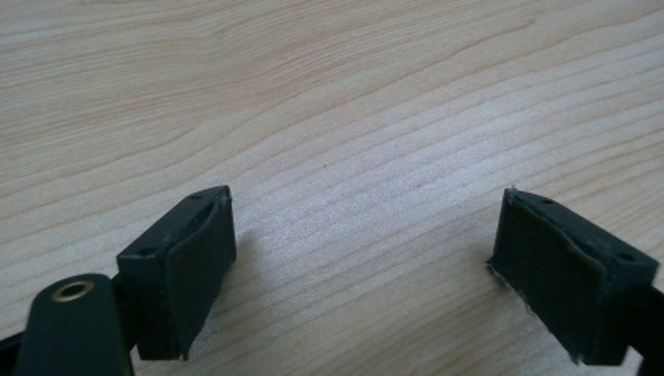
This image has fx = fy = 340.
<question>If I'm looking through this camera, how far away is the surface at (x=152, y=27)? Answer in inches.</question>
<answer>roughly 6.0 in</answer>
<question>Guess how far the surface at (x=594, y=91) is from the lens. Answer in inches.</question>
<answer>roughly 5.5 in</answer>
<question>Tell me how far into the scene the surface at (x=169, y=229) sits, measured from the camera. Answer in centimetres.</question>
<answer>roughly 6.9 cm</answer>
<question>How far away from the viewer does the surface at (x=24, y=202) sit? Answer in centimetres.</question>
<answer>roughly 11.2 cm</answer>
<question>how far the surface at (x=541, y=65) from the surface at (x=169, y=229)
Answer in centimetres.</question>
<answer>roughly 15.9 cm</answer>
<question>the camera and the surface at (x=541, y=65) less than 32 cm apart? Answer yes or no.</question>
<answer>yes</answer>
